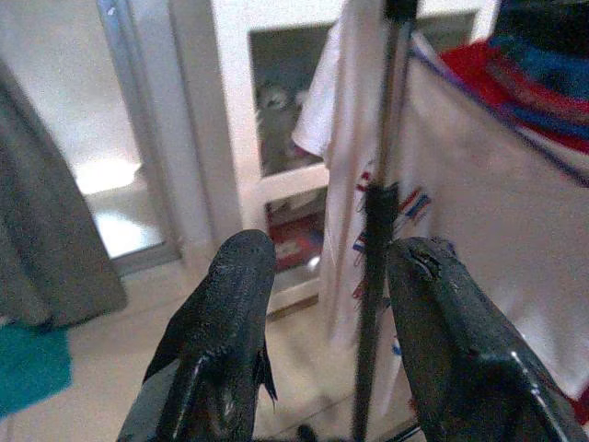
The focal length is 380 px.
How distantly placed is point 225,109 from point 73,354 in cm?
80.9

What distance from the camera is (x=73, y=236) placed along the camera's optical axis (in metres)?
0.935

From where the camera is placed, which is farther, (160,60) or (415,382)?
(160,60)

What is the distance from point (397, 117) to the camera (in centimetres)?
26.9

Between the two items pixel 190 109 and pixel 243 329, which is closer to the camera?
pixel 243 329

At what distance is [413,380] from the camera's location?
0.254ft

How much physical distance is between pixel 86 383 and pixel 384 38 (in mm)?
1074

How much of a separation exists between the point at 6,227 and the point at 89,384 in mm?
437

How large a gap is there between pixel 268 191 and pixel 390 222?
57.3 cm

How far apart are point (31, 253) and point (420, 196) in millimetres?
939

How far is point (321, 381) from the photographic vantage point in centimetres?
95.0

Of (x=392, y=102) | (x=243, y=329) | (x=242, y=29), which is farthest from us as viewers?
(x=242, y=29)

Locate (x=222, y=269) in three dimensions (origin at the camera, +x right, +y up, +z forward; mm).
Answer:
(-16, -10, 78)

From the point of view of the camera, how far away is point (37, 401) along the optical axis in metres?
0.921

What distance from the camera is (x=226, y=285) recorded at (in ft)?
0.236

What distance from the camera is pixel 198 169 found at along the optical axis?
116.7 cm

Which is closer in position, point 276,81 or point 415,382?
point 415,382

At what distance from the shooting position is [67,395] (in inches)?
36.63

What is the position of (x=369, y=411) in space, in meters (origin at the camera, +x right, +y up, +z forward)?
(0.098, -0.260, 0.511)

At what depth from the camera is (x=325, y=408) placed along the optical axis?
2.939 ft

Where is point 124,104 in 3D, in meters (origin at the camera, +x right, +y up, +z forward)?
(-0.481, 0.326, 1.034)

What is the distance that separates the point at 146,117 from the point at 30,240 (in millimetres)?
433

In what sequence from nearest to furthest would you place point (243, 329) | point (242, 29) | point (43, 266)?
point (243, 329) → point (242, 29) → point (43, 266)
